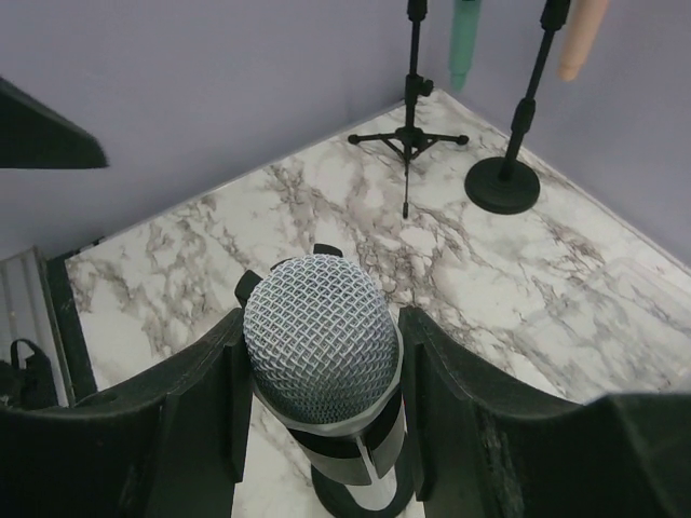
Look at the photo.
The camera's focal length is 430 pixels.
The distance between the lens and pixel (656, 301) is 52.1cm.
From the lens, pixel (261, 187) is about 68.1cm away.
The range from the camera to pixel (281, 138) is 74.4cm.
As far as I can tell, pixel (294, 132) is 75.0cm from the camera.
The depth of pixel (189, 257) is 61.2cm.
Between pixel (4, 138) and pixel (366, 322), the greater distance from the camera belongs to pixel (4, 138).
In the real scene, pixel (261, 187) and pixel (189, 257) are separated by 16.1cm, point to point.
The distance of pixel (294, 132) from pixel (366, 322) is about 69.2cm.
